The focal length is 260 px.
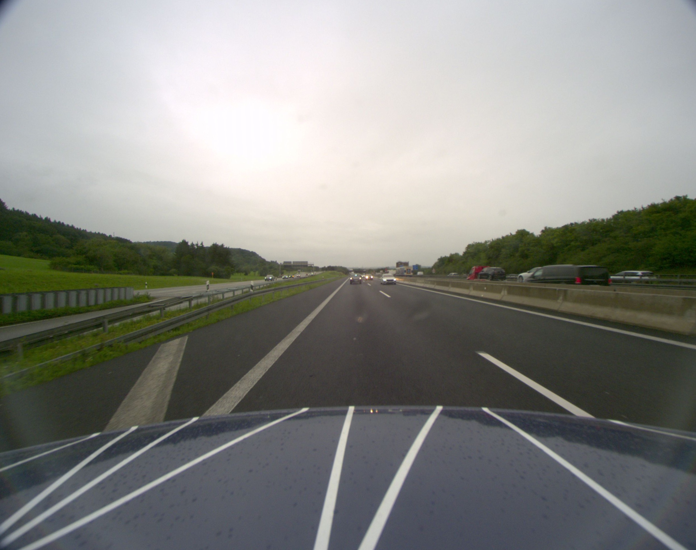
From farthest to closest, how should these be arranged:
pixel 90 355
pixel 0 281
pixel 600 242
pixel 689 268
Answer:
pixel 600 242 → pixel 689 268 → pixel 0 281 → pixel 90 355

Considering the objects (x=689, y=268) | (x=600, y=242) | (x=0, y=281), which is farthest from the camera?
(x=600, y=242)

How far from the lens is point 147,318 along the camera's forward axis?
9.29m

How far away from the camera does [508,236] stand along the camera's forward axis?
78477 mm

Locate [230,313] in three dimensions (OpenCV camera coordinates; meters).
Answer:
(-5.08, 1.66, 11.36)

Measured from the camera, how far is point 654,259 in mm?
38035

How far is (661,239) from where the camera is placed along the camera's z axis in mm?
37626

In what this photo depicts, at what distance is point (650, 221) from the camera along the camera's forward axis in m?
42.9

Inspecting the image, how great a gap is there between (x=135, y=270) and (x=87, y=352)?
295ft

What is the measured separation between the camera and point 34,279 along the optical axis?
28.0 m

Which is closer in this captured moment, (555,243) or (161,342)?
(161,342)

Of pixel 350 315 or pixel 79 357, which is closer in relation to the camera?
pixel 79 357

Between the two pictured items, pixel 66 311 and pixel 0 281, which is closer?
pixel 66 311

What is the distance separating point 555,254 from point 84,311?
7791 centimetres

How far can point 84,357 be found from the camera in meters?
5.12

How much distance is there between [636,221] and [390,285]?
49.3m

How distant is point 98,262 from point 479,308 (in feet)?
239

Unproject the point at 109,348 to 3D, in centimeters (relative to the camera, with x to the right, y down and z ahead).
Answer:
(-515, 160, 572)

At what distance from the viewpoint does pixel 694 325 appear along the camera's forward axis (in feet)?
17.7

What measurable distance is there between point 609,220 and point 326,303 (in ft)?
212

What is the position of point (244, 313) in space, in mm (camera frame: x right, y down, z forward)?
(-4729, 1781, 12007)

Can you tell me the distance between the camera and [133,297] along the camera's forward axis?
54.0 ft

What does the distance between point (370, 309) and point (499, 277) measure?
2226 cm
